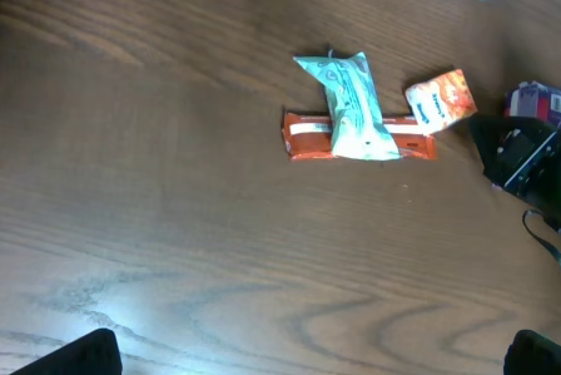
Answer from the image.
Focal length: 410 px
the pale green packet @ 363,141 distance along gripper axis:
11.7 in
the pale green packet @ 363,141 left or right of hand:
right
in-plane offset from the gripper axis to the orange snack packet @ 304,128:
left 0.2 in, down 1.3 in
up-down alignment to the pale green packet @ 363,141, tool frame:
down 1.5 in
